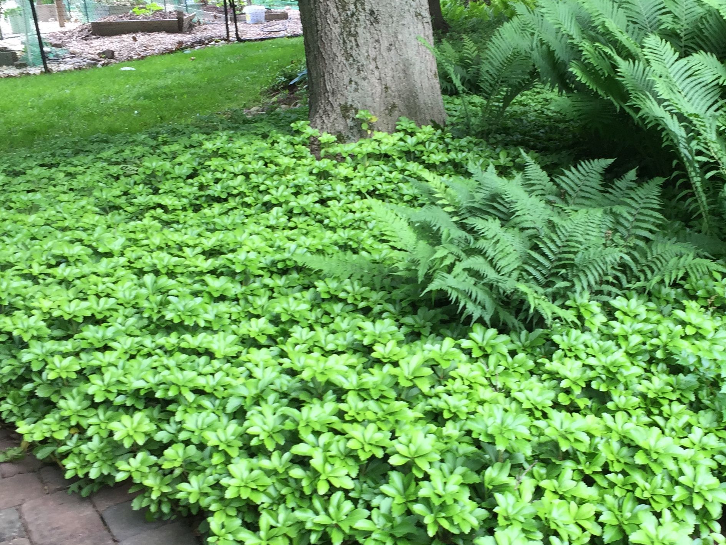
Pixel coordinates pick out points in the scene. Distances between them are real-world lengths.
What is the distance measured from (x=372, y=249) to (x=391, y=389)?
130 cm

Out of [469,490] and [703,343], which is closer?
[469,490]

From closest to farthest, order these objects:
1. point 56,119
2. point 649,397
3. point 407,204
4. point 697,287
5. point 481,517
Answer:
1. point 481,517
2. point 649,397
3. point 697,287
4. point 407,204
5. point 56,119

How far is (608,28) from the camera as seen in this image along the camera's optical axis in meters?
4.78

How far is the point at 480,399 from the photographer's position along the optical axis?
282 cm

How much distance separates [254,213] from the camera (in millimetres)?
4932

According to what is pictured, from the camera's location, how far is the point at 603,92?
14.9 ft

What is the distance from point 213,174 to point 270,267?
5.80 ft

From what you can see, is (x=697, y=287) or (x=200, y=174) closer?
(x=697, y=287)

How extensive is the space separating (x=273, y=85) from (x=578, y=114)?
6005 millimetres

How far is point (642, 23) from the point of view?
5.14 meters

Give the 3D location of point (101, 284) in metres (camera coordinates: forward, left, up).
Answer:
(3.93, 1.10, -0.05)

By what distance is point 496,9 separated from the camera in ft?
41.8

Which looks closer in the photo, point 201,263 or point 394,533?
point 394,533

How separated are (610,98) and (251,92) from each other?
21.9 feet

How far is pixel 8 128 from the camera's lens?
933 centimetres

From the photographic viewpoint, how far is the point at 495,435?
2545 mm

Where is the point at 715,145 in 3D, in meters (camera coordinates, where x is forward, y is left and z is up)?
(3.69, -1.48, 0.54)

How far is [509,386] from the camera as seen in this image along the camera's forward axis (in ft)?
9.48

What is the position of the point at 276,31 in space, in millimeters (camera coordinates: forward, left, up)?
(18361, 1694, 4792)

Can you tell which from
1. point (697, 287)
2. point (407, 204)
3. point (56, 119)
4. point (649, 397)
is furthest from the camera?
point (56, 119)

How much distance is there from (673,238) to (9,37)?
15.9 meters

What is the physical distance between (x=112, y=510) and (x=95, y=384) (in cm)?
44
